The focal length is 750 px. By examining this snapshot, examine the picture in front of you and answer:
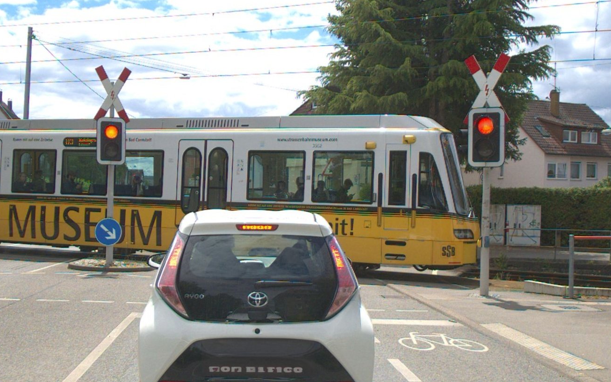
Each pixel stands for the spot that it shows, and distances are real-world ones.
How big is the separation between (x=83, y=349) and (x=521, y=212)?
21457 millimetres

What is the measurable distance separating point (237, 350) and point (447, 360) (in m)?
3.50

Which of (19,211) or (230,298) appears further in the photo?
(19,211)

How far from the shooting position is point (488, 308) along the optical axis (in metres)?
11.8

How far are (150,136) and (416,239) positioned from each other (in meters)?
7.32

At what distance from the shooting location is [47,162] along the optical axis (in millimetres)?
20541

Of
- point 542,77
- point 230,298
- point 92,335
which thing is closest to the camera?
point 230,298

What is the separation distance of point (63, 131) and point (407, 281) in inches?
408

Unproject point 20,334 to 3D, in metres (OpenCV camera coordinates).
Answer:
(-3.27, 1.57, 8.47)

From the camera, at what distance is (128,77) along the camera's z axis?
1703 cm

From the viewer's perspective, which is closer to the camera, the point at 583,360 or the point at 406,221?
the point at 583,360

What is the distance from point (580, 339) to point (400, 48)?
697 inches

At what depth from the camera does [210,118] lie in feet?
63.4

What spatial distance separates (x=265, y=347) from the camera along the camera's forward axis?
4.93 metres

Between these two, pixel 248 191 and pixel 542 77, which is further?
pixel 542 77

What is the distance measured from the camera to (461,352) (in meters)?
8.18

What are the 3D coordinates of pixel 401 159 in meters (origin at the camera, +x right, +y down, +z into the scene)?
(2.20, -0.70, 17.52)

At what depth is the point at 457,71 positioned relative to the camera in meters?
25.1

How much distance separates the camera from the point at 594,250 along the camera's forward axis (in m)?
25.4

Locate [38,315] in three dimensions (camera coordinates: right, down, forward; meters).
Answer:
(-3.65, 1.62, 10.10)

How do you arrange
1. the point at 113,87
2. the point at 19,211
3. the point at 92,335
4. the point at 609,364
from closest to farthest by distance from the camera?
the point at 609,364 → the point at 92,335 → the point at 113,87 → the point at 19,211

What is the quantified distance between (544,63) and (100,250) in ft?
51.5

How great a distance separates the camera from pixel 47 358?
722 centimetres
